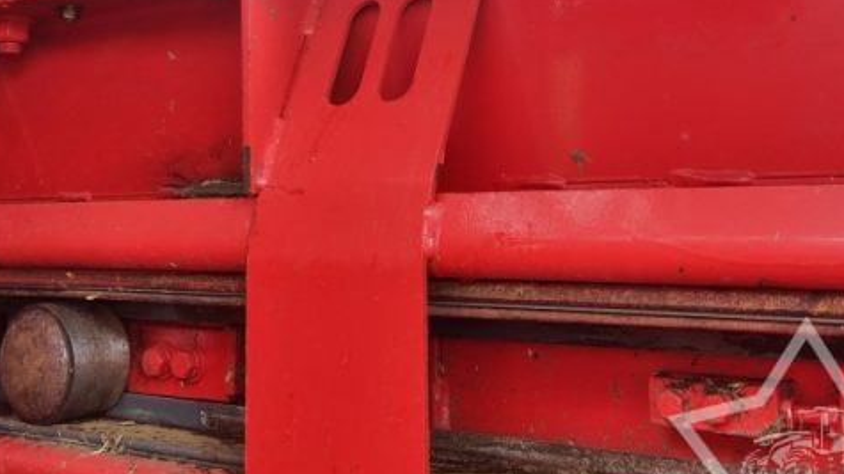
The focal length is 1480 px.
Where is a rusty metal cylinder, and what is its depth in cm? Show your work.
Location: (63, 361)
Edges: (0, 380), (128, 341)
Span in the image = √((128 - 0)² + (380 - 341)²) = 134 px
Real span ≈ 8.4 cm
Distance from the camera = focal length · real span / span in the image = 1480 · 8.4 / 134 = 92.8 cm
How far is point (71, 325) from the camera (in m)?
0.93
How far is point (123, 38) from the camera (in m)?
0.99
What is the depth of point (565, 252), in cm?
72.5
